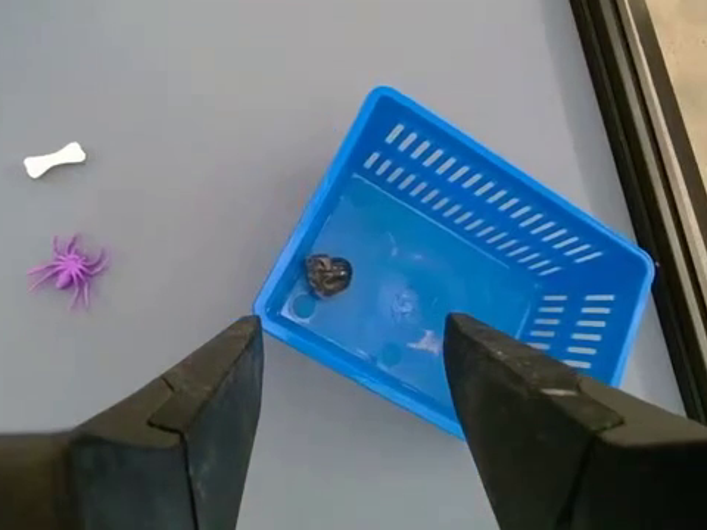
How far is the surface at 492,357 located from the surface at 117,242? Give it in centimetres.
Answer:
About 18.2 centimetres.
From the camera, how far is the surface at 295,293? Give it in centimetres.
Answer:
About 22.8 centimetres.
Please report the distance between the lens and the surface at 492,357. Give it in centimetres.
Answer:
About 8.5 centimetres.
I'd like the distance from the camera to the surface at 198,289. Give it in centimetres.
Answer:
About 21.6 centimetres.
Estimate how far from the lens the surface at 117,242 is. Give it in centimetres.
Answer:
About 20.8 centimetres.
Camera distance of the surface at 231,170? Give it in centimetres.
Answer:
About 23.1 centimetres.
